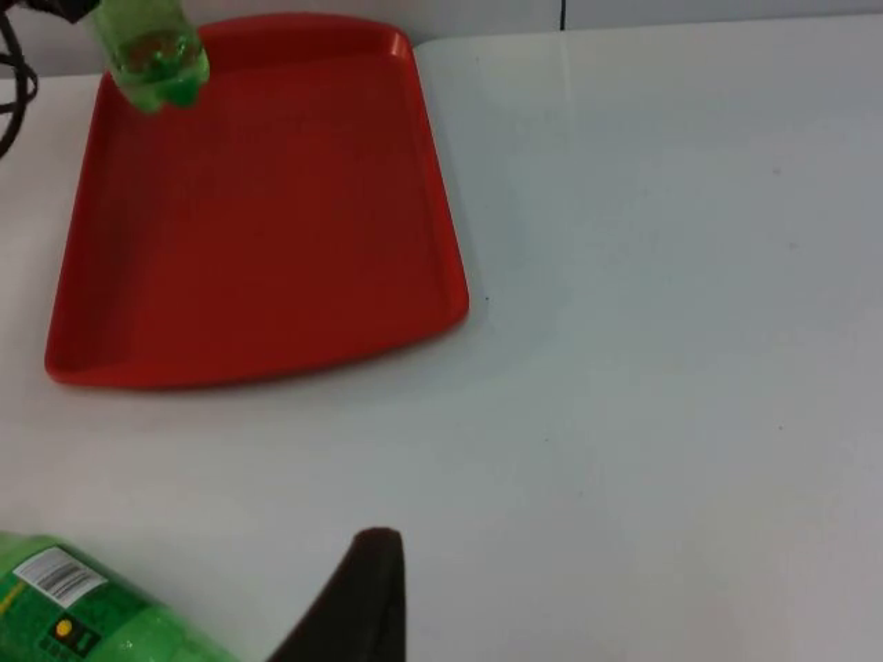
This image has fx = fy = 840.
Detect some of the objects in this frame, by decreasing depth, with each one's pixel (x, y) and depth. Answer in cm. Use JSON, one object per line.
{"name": "red tray", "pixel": [295, 217], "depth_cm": 58.7}
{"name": "green plastic bottle", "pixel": [155, 55], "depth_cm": 50.3}
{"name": "green plastic bottle", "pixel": [58, 604], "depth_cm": 35.5}

